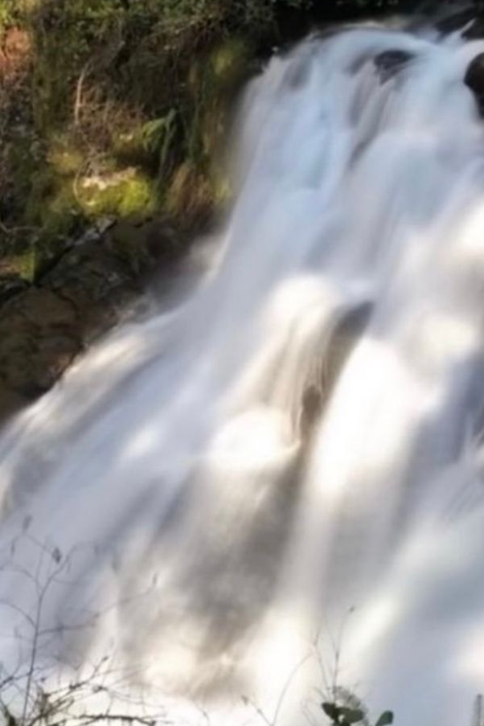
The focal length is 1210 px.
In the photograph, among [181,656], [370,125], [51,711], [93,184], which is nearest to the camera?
[51,711]

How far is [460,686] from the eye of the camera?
453 cm

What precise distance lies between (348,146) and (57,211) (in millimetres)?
2461

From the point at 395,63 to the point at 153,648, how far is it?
4.14 meters

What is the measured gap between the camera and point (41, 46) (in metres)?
9.75

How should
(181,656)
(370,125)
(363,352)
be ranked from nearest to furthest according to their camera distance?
1. (181,656)
2. (363,352)
3. (370,125)

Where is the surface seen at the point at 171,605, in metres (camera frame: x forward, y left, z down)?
(5.53, 0.32, 1.12)

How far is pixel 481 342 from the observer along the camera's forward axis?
5.98 m

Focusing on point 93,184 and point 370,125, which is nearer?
point 370,125

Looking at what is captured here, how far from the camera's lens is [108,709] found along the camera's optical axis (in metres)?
4.96

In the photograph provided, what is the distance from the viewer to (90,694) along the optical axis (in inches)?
201

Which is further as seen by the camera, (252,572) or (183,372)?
(183,372)

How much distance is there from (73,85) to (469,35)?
3.21 m

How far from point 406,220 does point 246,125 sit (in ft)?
5.75

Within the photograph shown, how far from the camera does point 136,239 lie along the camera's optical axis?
27.2ft

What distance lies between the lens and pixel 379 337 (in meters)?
6.29

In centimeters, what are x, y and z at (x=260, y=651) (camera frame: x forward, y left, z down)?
(518, -8, 124)

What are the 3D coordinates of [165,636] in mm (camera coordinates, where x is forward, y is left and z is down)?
(5385, 344, 1226)

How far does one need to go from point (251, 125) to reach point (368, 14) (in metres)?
1.27

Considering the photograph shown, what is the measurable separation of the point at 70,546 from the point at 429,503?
6.16 feet

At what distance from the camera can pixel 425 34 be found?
8019 mm

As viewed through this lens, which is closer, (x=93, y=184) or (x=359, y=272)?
(x=359, y=272)

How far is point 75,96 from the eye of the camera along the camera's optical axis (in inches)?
366
